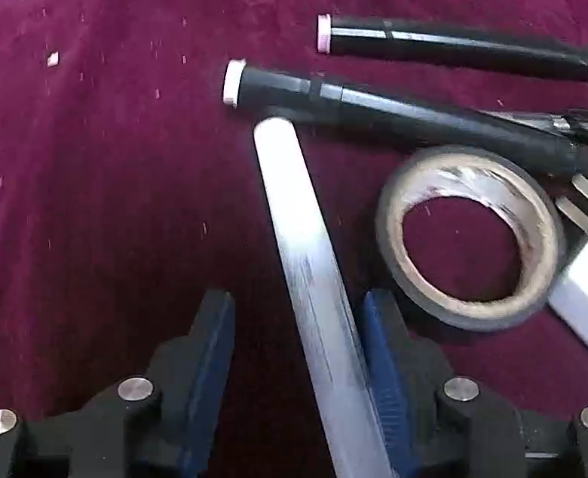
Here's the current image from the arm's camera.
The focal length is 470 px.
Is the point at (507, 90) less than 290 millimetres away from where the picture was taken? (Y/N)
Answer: Y
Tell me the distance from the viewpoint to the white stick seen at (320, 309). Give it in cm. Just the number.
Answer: 11.6
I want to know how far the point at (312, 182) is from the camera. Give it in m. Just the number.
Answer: 0.150
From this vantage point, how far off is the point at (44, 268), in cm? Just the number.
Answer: 13.4
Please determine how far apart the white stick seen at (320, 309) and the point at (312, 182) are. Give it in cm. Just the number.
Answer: 4.9
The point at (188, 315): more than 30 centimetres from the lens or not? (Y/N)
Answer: N
